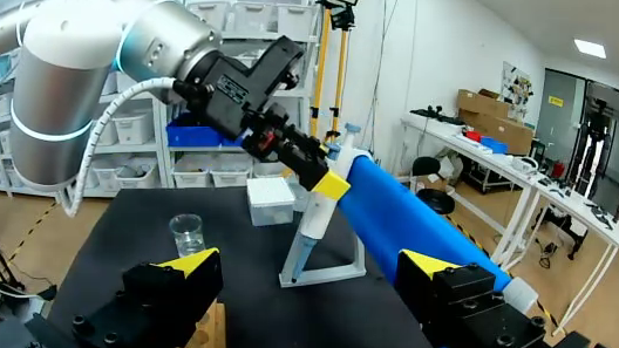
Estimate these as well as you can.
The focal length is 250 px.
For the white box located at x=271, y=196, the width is 0.106 m.
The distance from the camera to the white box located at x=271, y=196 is 0.580 m.
